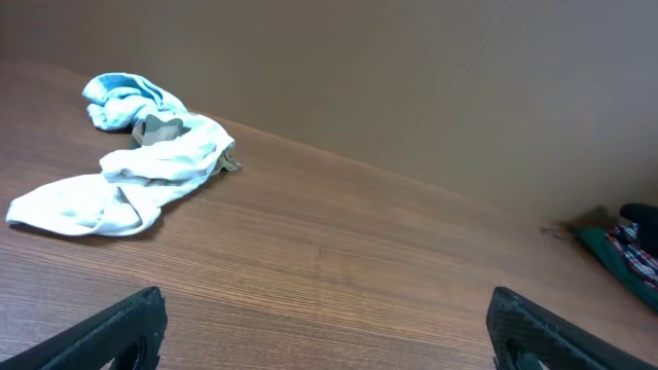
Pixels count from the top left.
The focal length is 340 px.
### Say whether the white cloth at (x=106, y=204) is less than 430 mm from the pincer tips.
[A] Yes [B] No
[A] Yes

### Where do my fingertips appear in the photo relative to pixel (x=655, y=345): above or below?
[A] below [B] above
[B] above

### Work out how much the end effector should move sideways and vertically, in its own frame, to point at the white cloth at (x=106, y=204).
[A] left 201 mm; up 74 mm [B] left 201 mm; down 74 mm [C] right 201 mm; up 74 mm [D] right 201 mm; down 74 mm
[B] left 201 mm; down 74 mm

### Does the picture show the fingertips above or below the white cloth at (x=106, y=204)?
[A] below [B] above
[A] below

